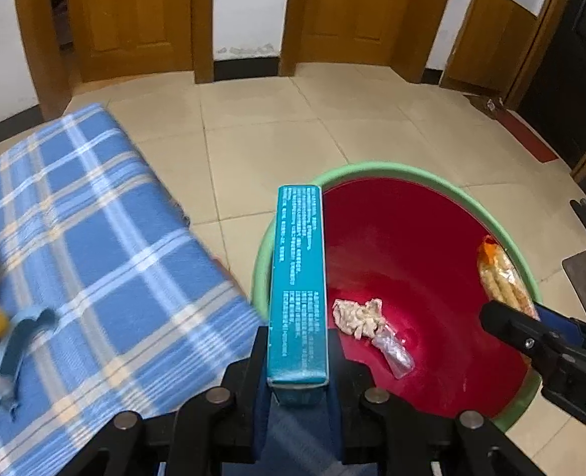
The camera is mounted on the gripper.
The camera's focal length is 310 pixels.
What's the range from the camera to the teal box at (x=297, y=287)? 108 mm
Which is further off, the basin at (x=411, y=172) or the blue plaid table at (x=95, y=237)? The basin
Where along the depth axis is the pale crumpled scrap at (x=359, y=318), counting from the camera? 412 mm
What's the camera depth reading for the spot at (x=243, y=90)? 1412 mm
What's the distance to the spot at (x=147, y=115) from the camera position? 1238 mm
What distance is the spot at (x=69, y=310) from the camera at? 138 mm
